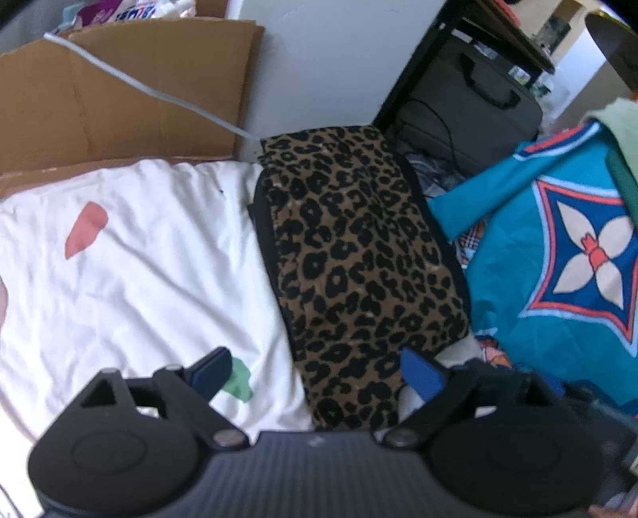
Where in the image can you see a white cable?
[140,84]

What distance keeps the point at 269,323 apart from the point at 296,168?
6.66 inches

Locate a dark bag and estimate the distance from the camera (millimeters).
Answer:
(475, 112), 543 millimeters

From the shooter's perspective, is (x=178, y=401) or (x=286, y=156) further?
(x=286, y=156)

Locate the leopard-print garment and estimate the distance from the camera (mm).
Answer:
(359, 255), 291 mm

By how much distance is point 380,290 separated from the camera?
0.962 feet

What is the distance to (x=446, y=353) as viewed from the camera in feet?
1.074

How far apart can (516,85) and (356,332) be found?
2.350 ft

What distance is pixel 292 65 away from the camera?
0.317m

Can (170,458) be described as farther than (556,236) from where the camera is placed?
No

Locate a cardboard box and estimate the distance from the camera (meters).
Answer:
(120,92), 0.273 meters

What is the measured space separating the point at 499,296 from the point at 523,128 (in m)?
0.508

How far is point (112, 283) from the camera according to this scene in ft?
0.845

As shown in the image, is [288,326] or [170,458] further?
[288,326]

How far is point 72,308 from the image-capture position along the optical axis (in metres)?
0.230

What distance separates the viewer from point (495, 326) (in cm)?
37.0

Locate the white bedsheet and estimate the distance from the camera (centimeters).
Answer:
(152, 247), 28.8 centimeters

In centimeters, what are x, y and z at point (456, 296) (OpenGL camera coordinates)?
(16.3, -1.4, -31.7)

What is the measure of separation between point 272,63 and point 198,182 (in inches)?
7.27

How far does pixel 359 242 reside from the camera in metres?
0.293

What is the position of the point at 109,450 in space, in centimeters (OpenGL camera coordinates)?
(-4.7, -3.8, -4.8)

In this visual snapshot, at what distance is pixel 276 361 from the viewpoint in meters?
0.273
